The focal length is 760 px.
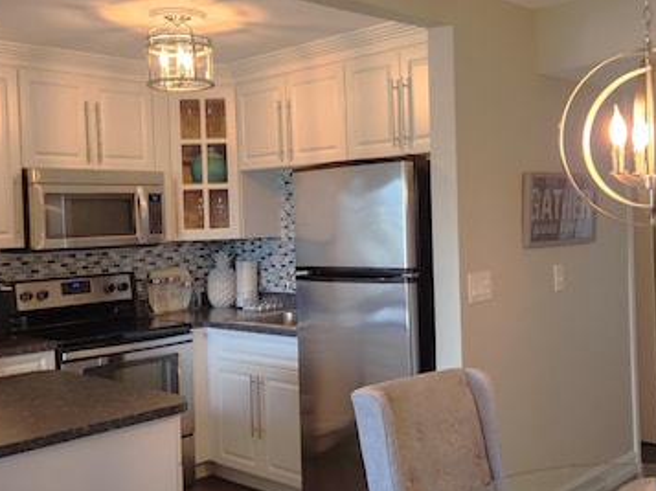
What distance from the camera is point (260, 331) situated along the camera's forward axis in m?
3.78

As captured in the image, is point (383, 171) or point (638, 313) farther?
point (638, 313)

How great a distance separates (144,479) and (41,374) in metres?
0.78

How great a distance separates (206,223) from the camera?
14.4ft

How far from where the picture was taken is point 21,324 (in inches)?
150

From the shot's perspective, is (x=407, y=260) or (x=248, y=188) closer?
(x=407, y=260)

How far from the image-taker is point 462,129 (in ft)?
9.56

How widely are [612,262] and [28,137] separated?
9.68ft

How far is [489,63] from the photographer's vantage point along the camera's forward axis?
3.07 m

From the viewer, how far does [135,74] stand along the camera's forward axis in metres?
4.15

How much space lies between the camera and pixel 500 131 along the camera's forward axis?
310cm

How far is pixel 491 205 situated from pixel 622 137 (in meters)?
1.38

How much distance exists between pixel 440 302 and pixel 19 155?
85.9 inches

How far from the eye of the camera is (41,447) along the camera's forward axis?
2032mm

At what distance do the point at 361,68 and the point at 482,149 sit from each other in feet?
3.00

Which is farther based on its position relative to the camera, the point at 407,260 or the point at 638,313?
the point at 638,313

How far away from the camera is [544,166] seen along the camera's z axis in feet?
10.9

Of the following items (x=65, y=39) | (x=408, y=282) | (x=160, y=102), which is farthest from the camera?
(x=160, y=102)

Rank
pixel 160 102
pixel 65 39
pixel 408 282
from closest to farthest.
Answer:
1. pixel 408 282
2. pixel 65 39
3. pixel 160 102

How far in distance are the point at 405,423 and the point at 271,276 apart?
278 centimetres

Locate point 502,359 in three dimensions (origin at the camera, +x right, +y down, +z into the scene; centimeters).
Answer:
(71, 46, 308)

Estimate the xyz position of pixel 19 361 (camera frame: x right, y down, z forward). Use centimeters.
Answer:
(-135, 51, 341)

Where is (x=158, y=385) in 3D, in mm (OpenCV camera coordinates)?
(-844, 699, 3876)
